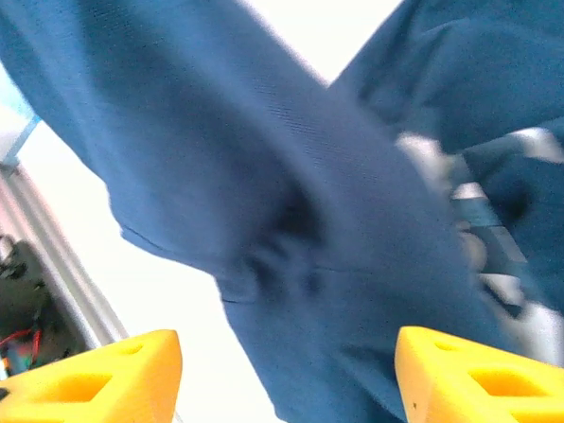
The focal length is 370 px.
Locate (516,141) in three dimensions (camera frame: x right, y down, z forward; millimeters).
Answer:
(138, -41, 218)

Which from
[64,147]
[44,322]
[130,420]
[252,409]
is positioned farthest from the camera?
[64,147]

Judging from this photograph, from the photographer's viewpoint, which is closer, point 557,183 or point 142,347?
point 142,347

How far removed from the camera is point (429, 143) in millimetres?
244

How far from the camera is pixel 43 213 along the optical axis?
1.568ft

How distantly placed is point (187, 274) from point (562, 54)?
0.32 meters

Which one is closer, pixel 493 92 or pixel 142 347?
pixel 142 347

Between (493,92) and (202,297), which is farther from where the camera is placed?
(202,297)

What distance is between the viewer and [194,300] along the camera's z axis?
0.33 meters

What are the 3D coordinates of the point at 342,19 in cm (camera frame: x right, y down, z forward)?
(5.7, -18.1, 34.7)

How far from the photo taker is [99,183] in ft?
1.44

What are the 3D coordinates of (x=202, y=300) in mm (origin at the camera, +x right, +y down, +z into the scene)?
(-69, 77, 321)

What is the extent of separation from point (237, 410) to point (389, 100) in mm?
262

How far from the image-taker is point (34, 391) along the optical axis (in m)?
0.06

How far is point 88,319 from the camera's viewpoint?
1.226 feet

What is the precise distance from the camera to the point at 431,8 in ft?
0.95

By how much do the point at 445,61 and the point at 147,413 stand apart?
0.27 metres

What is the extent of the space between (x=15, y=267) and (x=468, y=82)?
0.51 m

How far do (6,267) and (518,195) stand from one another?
53.0 cm

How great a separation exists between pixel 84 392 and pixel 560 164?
257 mm

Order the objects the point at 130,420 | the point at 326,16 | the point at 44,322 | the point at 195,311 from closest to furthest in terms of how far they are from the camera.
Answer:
the point at 130,420
the point at 195,311
the point at 326,16
the point at 44,322

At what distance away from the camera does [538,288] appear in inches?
8.18

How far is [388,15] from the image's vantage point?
1.062 feet
